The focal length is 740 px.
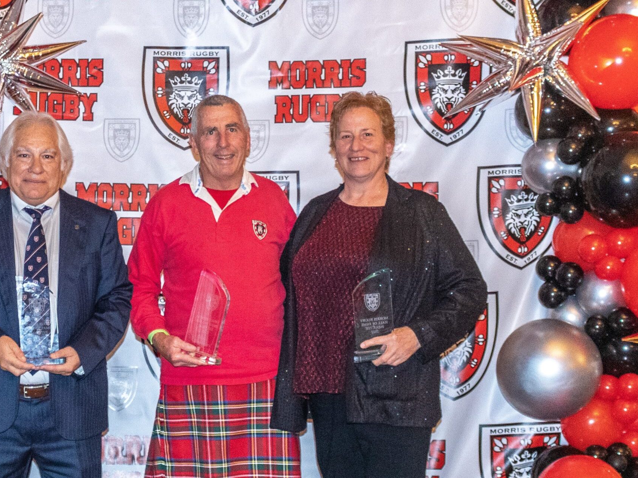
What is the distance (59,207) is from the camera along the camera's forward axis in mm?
2558

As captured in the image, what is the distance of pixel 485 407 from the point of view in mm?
3398

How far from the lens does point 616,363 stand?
9.41 ft

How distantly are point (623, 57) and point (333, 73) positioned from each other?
1.23 meters

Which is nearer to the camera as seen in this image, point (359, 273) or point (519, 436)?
point (359, 273)

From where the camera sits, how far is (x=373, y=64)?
3401 millimetres

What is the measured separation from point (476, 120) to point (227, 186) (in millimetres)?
1277

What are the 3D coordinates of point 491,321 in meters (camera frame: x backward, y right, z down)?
(-3.38, 0.77, 0.37)

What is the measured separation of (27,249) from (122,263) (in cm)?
33

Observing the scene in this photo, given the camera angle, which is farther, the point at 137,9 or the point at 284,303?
the point at 137,9

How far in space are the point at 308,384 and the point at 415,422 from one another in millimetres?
371

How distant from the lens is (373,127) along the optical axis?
254cm

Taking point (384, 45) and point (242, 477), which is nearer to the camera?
point (242, 477)

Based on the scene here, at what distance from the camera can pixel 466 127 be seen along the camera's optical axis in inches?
133

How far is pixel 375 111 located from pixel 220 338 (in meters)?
0.95

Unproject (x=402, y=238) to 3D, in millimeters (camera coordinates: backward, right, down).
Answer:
(-2483, 277, -3)

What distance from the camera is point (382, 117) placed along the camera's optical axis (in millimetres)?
2570

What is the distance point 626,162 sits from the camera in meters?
2.68

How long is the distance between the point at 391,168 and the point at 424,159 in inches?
5.9

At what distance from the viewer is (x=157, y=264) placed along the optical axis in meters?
2.74

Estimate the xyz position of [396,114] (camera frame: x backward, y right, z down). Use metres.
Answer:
(-3.40, 0.35, -0.57)
